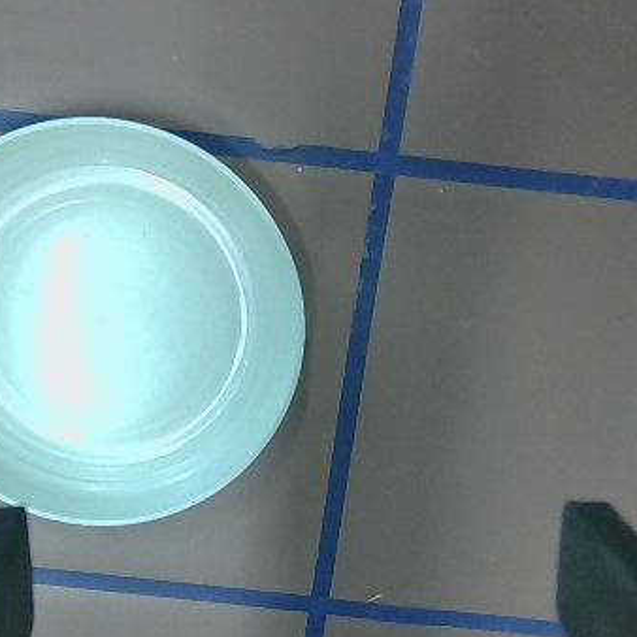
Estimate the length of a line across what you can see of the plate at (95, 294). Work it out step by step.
Real size ≈ 19.7 cm
Opposite edges: (96, 119), (96, 522)
Size in pixels = 522 - 119 = 403 px
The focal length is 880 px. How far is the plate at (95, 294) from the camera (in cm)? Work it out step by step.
Depth = focal length × real size / size in pixels = 880 × 19.7 / 403 = 43.0 cm
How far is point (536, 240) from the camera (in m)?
0.428
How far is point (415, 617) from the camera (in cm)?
47.9
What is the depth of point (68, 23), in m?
0.408
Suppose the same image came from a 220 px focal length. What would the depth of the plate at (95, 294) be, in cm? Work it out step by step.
Depth = focal length × real size / size in pixels = 220 × 19.7 / 403 = 10.8 cm
